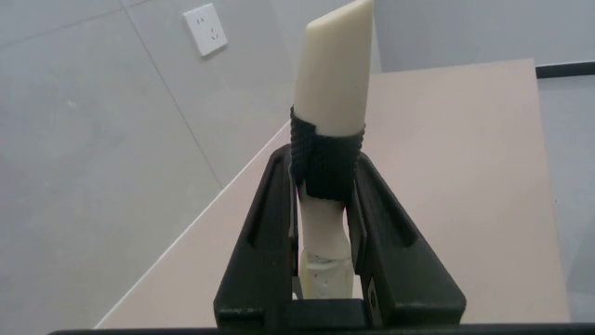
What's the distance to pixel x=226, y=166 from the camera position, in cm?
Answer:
roughly 71.6 centimetres
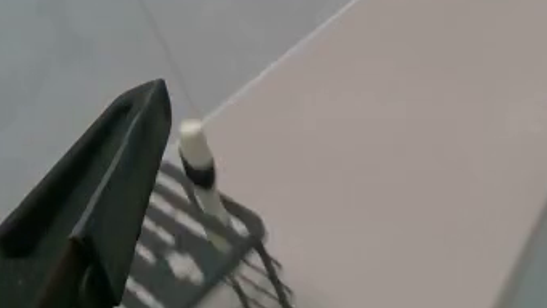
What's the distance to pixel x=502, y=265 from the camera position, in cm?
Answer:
roughly 51.6 centimetres
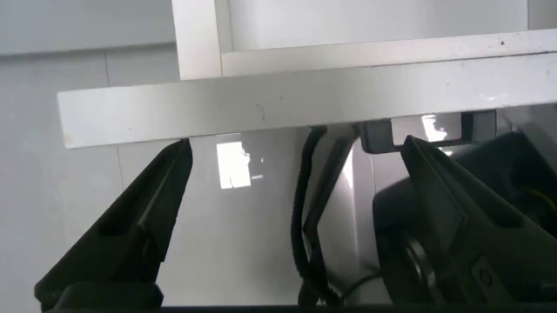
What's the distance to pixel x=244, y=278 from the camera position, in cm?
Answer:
roughly 66.4 centimetres
